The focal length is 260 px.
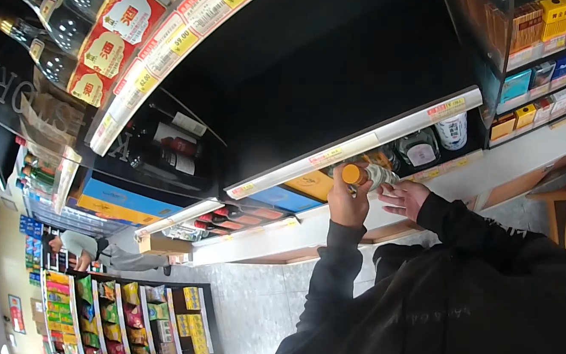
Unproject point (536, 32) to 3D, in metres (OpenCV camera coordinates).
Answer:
(0.334, -0.193, 0.184)

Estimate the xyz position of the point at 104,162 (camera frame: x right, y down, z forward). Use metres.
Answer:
(-0.404, -0.019, 0.487)

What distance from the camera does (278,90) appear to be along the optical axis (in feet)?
2.221

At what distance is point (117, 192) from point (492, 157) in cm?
95.1

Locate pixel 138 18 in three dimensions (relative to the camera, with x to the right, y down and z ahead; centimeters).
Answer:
(-14.9, -14.2, 19.0)

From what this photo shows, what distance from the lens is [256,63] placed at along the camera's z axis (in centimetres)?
64.2

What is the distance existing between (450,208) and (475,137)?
23.5 cm

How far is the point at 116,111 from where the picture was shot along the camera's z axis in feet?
0.932

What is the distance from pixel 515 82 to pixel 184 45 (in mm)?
495

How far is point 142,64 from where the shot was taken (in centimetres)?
22.8

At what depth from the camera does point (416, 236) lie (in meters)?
1.355

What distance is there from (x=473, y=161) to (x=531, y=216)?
35.56 inches

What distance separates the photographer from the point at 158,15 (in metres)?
0.195

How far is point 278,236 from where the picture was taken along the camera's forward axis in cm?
91.1

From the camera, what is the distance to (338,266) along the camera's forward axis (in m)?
0.427

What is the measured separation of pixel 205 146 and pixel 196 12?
0.499 meters

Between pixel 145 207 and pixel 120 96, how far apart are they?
1.429ft

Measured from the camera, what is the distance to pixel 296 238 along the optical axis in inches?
35.37
